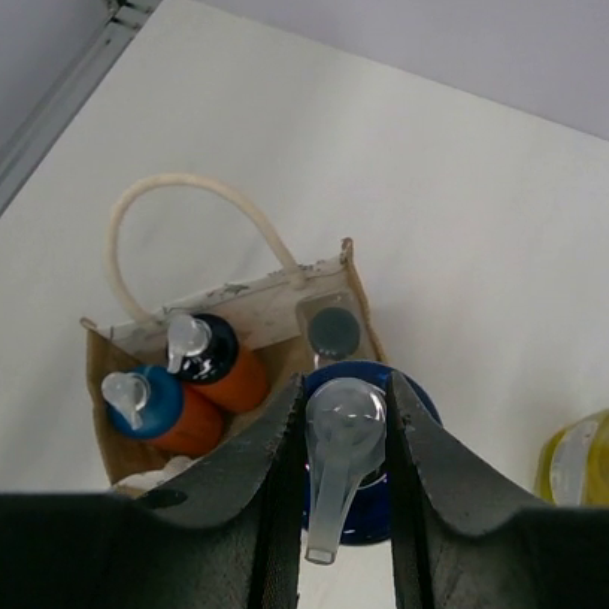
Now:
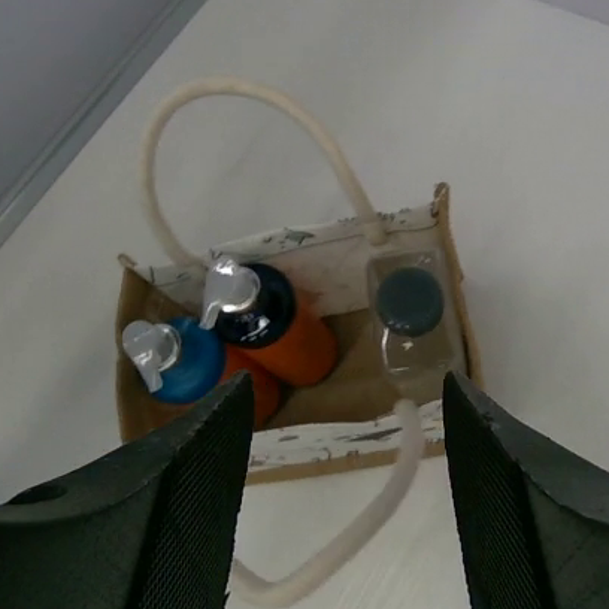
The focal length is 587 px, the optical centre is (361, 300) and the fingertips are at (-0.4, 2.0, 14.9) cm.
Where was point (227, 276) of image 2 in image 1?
[187, 329]
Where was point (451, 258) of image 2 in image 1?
[360, 295]
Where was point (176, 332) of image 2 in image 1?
[143, 378]
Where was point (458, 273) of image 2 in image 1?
[367, 307]
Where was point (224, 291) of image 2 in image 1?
[184, 340]
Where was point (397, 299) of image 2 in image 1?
[324, 333]
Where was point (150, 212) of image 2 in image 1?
[114, 282]
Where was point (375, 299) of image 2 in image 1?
[306, 334]
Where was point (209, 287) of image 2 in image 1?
[171, 339]
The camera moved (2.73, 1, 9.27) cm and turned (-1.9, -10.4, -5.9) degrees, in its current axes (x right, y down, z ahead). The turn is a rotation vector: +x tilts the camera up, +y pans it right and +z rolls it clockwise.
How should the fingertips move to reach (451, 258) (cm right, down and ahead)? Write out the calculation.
In image 1: (360, 295)
Lens distortion: small
Corrected for the turn = (360, 295) rotated by (1.9, 10.4, 5.9) degrees = (469, 281)
Disparity in y = 281 − 258 = 23 px
Pixels from centre = 281 − 300 = -19 px
Depth = (focal length × move down − pixels from centre × move ahead) / disparity = (587 × 1 − (-19) × 9.27) / 23 = (587 − (-176.13)) / 23 = 763.13 / 23 = 33.2 cm
Right of the camera = (x − centre x) × depth / focal length = (451 − 361) × 33.2 / 587 = 5.1 cm
Down from the camera = (y − centre y) × depth / focal length = (258 − 300) × 33.2 / 587 = -2.4 cm
Offset = (right, down, depth) − fingertips = (5.1, -2.4, 33.2) − (-0.4, 2.0, 14.9) = (5.5, -4.4, 18.3) cm
Between the fingers? no
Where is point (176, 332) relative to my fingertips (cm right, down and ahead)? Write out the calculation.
In image 1: (143, 378)
Lens distortion: small
Corrected for the turn = (143, 378) rotated by (1.9, 10.4, 5.9) degrees = (253, 339)
Disparity in x = 253 − 176 = 77 px
Pixels from centre = 253 − 361 = -108 px
Depth = (focal length × move right − pixels from centre × move ahead) / disparity = (587 × 2.73 − (-108) × 9.27) / 77 = (1602.51 − (-1001.16)) / 77 = 2603.67 / 77 = 33.8 cm
Right of the camera = (x − centre x) × depth / focal length = (176 − 361) × 33.8 / 587 = -10.7 cm
Down from the camera = (y − centre y) × depth / focal length = (332 − 300) × 33.8 / 587 = 1.8 cm
Offset = (right, down, depth) − fingertips = (-10.7, 1.8, 33.8) − (-0.4, 2.0, 14.9) = (-10.3, -0.2, 18.9) cm
Between the fingers? no
